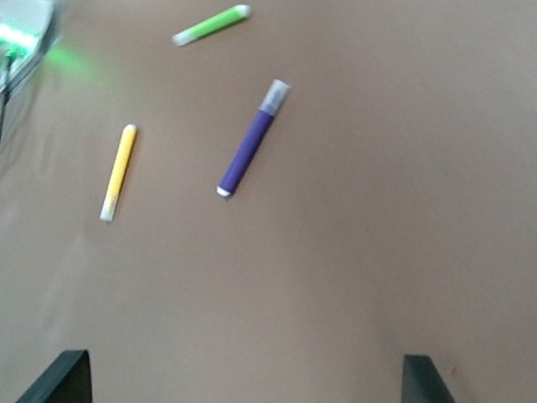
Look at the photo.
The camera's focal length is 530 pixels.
1. Work out how far the gripper fingertips are from the marker at column 278, row 89. Tell me briefly.
15.9 in, roughly.
